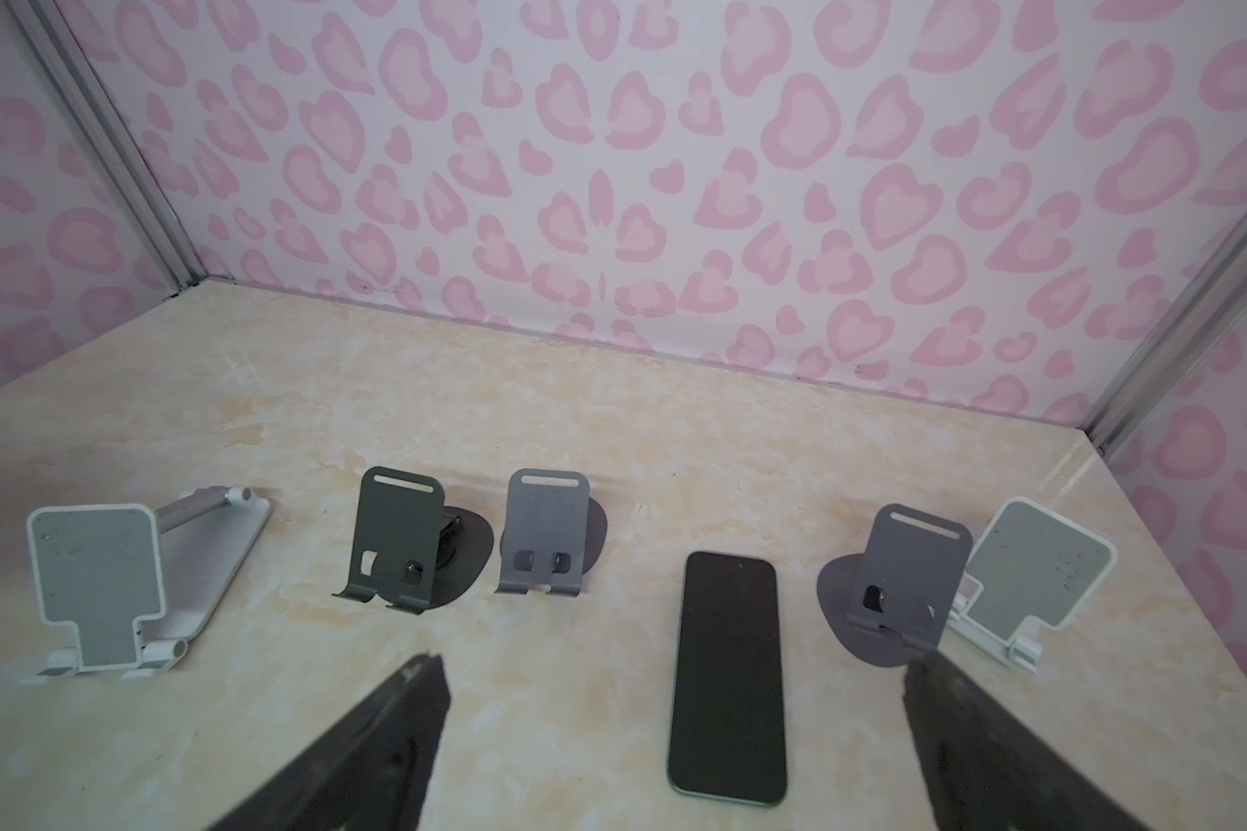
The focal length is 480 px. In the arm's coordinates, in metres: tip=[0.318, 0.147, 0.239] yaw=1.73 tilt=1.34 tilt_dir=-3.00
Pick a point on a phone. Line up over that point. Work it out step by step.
Phone: pixel (728, 673)
Spot straight below the gripper: below the image
Error right in the image ≈ 0.051 m
Error up in the image ≈ 0.095 m
Image right, in the arm's axes = (cos(yaw), sin(yaw)) = (cos(1.73), sin(1.73)) = (-0.159, 0.987)
Image up, in the arm's axes = (-sin(yaw), cos(yaw)) = (-0.987, -0.159)
Move = error right · image right + error up · image up = 0.051 · (-0.159, 0.987) + 0.095 · (-0.987, -0.159) = (-0.102, 0.035) m
Goal = tip + move = (0.318, 0.147) + (-0.102, 0.035) = (0.216, 0.182) m
Length of the move = √((-0.102)² + 0.035²) = 0.108 m
Lined up before the move (within 0.02 m)? 0.108 ≥ 0.02, so no
